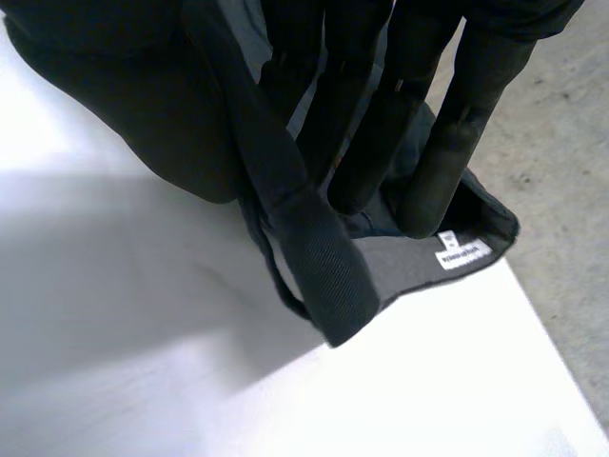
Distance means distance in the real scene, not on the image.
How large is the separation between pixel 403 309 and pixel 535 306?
0.377m

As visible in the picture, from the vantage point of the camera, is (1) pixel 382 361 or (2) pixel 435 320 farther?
(2) pixel 435 320

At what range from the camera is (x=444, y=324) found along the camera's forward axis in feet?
1.032

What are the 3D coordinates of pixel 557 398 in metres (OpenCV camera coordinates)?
(0.293, 0.198, 0.424)

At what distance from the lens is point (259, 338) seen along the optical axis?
18.0cm

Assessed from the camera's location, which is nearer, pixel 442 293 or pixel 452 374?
pixel 452 374

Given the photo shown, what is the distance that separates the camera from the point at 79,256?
5.76 inches

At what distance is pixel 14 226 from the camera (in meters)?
0.139

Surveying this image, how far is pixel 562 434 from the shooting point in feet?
1.255

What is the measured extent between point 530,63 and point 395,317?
46.8 centimetres

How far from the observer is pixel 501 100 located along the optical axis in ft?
1.813

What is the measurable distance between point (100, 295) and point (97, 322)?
0.41 inches

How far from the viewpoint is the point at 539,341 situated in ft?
1.557

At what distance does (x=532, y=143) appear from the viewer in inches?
20.86

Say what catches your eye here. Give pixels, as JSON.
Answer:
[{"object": "small white label", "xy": [461, 253]}]

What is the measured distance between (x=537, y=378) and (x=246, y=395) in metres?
0.384

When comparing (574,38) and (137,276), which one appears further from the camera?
(574,38)

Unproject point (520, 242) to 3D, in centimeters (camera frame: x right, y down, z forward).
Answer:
(32.2, 2.5, 54.9)
